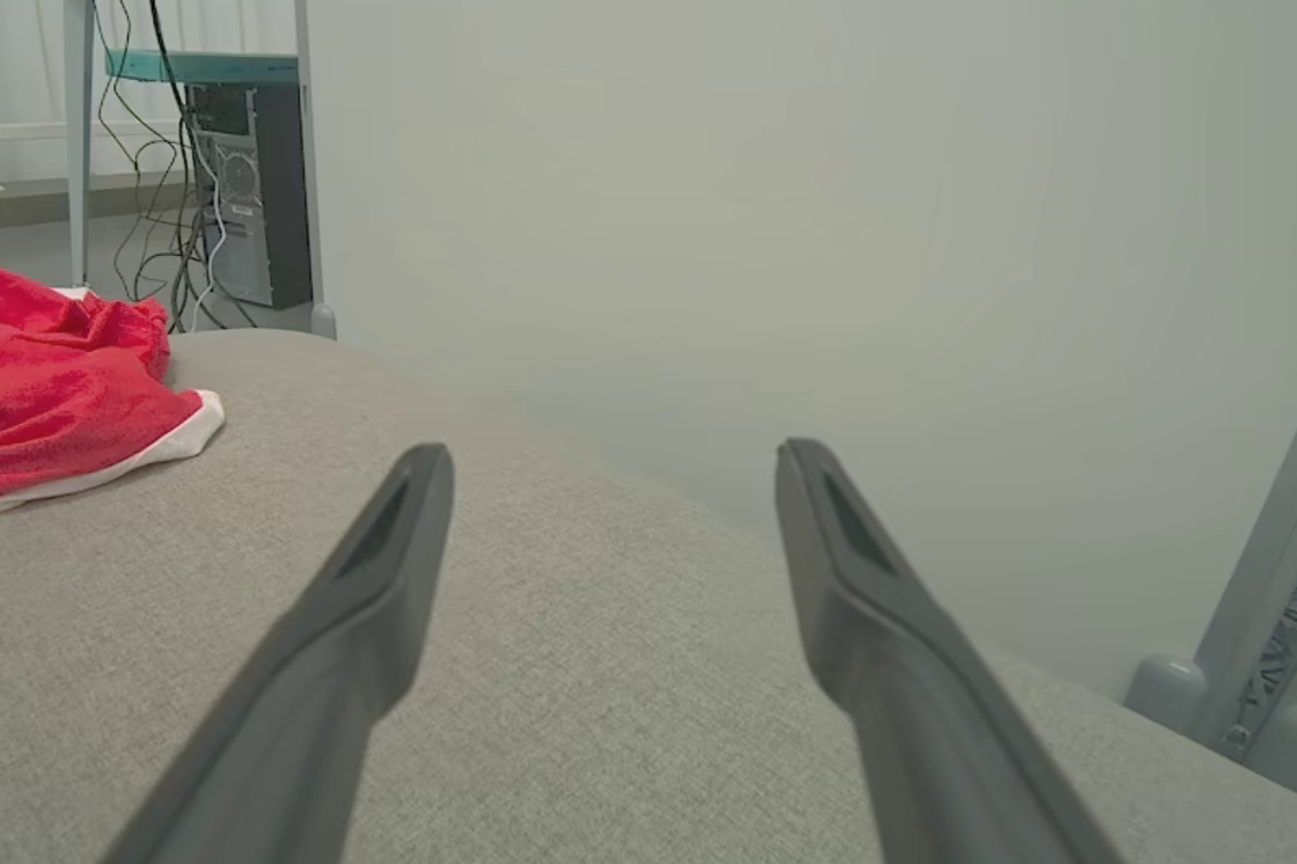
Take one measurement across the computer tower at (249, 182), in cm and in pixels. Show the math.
Physical size ≈ 40.7 cm
Edge pixels: (242, 85), (259, 304)
Size in the image = sqrt((259 - 242)^2 + (304 - 85)^2) = 220 px
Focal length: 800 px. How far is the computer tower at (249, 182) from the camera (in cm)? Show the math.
Distance = focal length * physical size / size in the image = 800 * 40.7 / 220 = 148.0 cm
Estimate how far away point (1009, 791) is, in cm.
6.2
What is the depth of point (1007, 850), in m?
0.059
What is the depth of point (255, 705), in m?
0.067
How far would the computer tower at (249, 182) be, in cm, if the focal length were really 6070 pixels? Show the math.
Distance = focal length * physical size / size in the image = 6070 * 40.7 / 220 = 1123.0 cm
